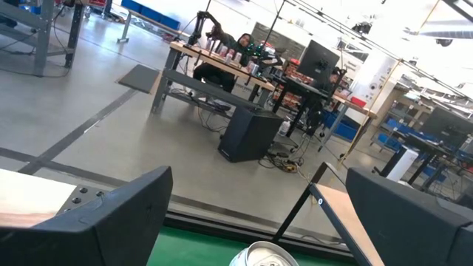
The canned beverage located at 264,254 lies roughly 0.301 m from the fingertips.
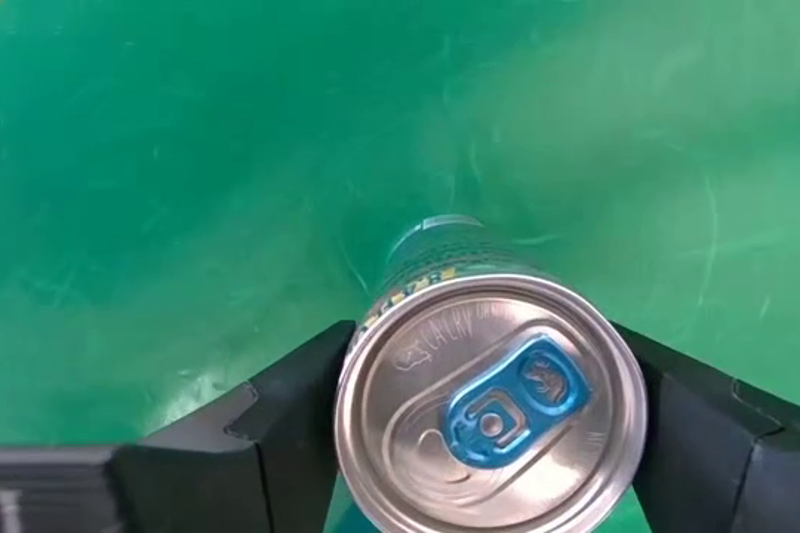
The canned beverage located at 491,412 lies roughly 0.029 m from the fingertips.
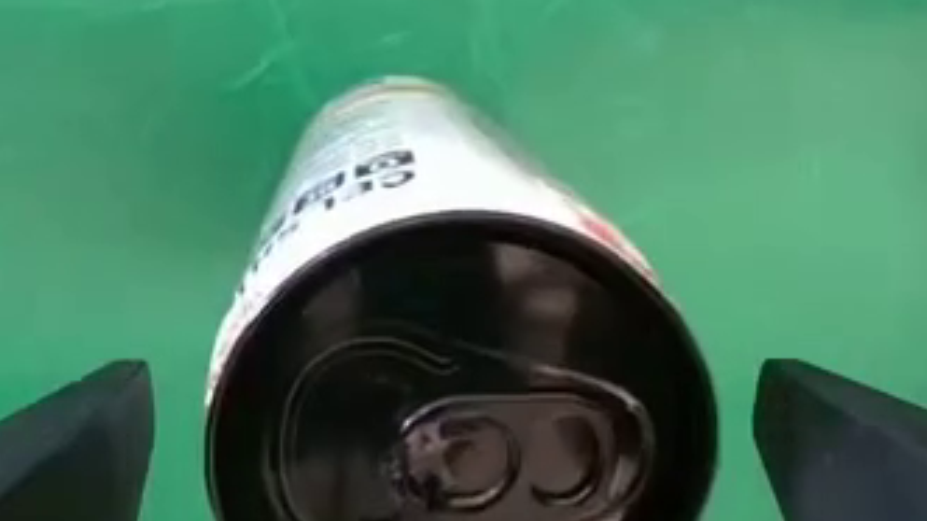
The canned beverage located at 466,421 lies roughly 0.016 m from the fingertips.
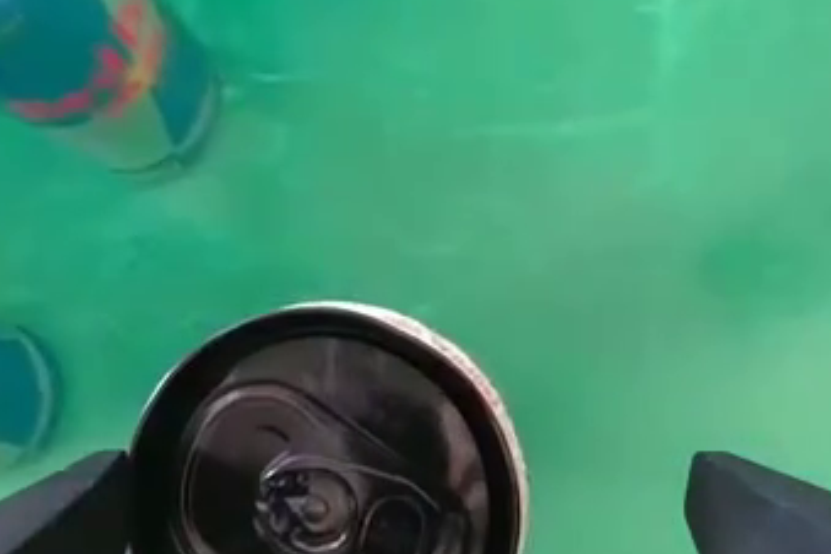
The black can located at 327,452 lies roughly 0.016 m from the fingertips.
